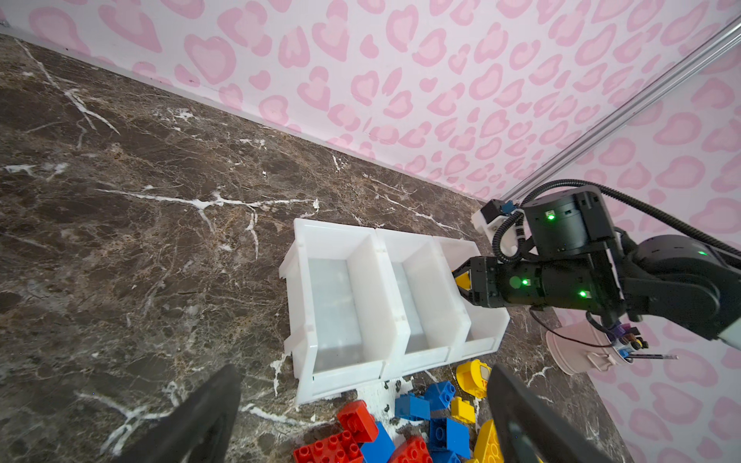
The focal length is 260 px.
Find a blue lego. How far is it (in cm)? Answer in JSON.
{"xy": [449, 433], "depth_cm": 32.4}
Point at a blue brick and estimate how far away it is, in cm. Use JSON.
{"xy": [441, 391], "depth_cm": 34.7}
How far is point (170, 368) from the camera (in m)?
0.25
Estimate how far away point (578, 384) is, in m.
0.58
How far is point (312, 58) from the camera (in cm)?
45.4
